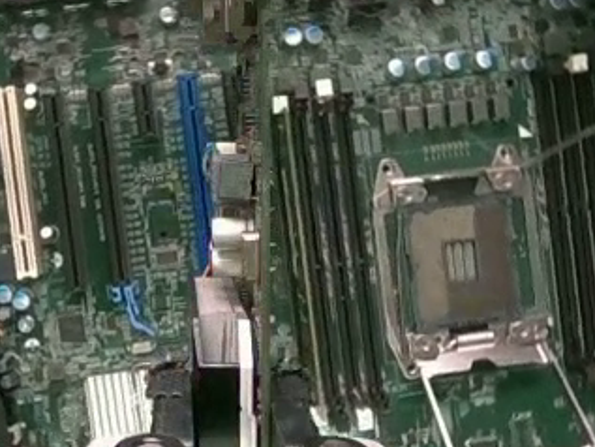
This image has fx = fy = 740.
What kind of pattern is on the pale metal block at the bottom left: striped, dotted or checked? Striped
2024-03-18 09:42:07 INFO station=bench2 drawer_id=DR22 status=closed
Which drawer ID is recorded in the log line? The drawer ID recorded is DR22.
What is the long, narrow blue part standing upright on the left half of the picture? an expansion slot
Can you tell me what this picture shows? It shows a close view from above of green computer circuitry, with expansion slots on the left and a metal-framed square socket between rows of memory slots on the right.
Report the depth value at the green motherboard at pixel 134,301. Close to 0.332 m.
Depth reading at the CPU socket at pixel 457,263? It's 0.360 m away.
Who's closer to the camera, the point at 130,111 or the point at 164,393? It looks like the point at 164,393 is nearer.
